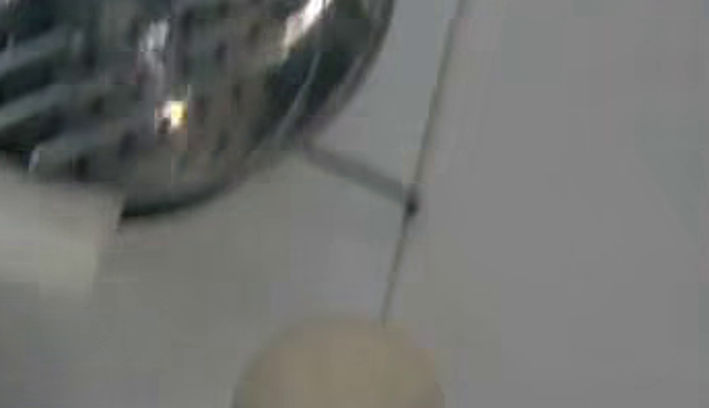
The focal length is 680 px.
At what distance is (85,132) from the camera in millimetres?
338

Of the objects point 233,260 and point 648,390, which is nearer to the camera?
point 233,260

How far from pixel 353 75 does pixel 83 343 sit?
269 mm

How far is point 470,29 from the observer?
0.69m

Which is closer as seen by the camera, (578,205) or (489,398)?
(489,398)

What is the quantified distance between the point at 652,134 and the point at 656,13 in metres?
0.15

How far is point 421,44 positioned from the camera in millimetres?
665

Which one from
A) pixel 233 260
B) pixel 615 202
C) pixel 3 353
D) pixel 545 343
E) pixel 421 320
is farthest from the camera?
pixel 615 202

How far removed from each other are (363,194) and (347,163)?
0.03 meters

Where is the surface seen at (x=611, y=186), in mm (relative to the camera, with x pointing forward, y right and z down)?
(757, 275, -17)

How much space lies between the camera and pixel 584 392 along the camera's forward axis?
68.2 cm

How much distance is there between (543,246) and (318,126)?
411 mm

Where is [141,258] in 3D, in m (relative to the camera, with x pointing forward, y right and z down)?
(0.487, -0.157, 0.040)

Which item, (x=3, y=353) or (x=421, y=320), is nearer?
(x=3, y=353)

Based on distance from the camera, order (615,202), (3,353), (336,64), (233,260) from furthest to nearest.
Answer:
(615,202)
(233,260)
(3,353)
(336,64)

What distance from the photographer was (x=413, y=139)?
64.1cm

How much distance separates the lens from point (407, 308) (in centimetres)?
59.6

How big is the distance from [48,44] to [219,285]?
23.4cm

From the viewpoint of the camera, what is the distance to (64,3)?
13.51 inches

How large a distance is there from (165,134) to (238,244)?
0.19 meters

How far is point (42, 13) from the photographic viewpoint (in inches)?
13.26

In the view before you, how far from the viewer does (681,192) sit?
0.81m

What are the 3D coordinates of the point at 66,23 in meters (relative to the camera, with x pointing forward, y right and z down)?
(0.342, -0.145, -0.090)
